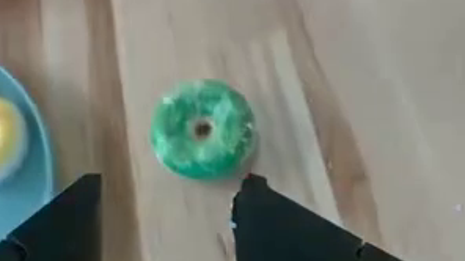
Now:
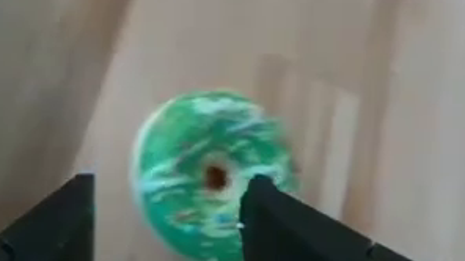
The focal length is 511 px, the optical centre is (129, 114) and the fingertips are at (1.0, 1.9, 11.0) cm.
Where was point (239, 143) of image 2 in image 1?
[198, 105]
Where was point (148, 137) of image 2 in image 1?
[151, 131]
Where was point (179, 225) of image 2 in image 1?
[183, 163]
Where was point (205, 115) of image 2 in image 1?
[170, 102]
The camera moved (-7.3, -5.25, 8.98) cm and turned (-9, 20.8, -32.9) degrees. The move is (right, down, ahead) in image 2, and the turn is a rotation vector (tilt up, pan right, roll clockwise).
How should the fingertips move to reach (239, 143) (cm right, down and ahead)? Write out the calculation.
In image 1: (198, 105)
Lens distortion: small
Corrected for the turn = (198, 105) rotated by (9, -20.8, 32.9) degrees = (37, 14)
Shift in x = 37 - 239 = -202 px
Pixels from centre = 37 - 129 = -92 px
Depth = (focal length * move right - pixels from centre * move ahead) / shift = (511 * (-7.3) - (-92) * 8.98) / (-202) = (-3730.3 - (-826.16)) / (-202) = -2904.14 / (-202) = 14.4 cm
Right of the camera = (x - centre x) * depth / focal length = (239 - 129) * 14.4 / 511 = 3.1 cm
Down from the camera = (y - centre y) * depth / focal length = (143 - 114) * 14.4 / 511 = 0.8 cm
Offset = (right, down, depth) - fingertips = (3.1, 0.8, 14.4) - (1.0, 1.9, 11.0) = (2.1, -1.1, 3.4) cm
Is that point where the fingertips would close? no
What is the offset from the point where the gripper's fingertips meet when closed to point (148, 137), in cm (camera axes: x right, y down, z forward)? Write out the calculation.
In image 1: (151, 131)
Lens distortion: small
Corrected for the turn = (151, 131) rotated by (9, -20.8, 32.9) degrees = (-21, 8)
Shift in x = -21 - 148 = -169 px
Pixels from centre = -21 - 129 = -150 px
Depth = (focal length * move right - pixels from centre * move ahead) / shift = (511 * (-7.3) - (-150) * 8.98) / (-169) = (-3730.3 - (-1347)) / (-169) = -2383.3 / (-169) = 14.1 cm
Right of the camera = (x - centre x) * depth / focal length = (148 - 129) * 14.1 / 511 = 0.5 cm
Down from the camera = (y - centre y) * depth / focal length = (137 - 114) * 14.1 / 511 = 0.6 cm
Offset = (right, down, depth) - fingertips = (0.5, 0.6, 14.1) - (1.0, 1.9, 11.0) = (-0.5, -1.3, 3.1) cm
Is that point where the fingertips would close? no
